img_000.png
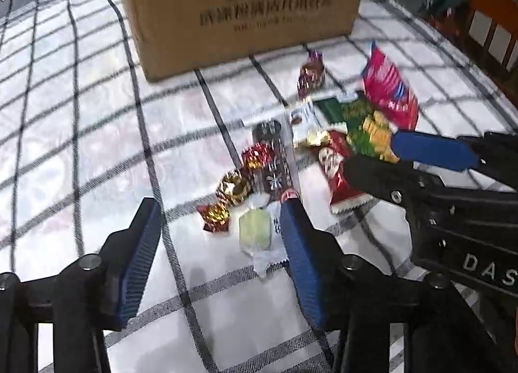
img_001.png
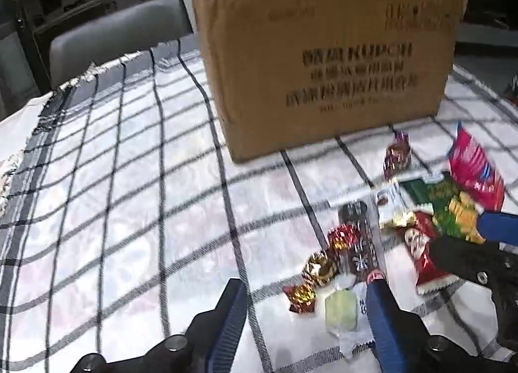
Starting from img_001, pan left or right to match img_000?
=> Right
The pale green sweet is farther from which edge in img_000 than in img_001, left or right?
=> Right
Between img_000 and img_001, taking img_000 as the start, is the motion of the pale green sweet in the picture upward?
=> No
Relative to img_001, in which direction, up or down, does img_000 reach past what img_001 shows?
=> Down
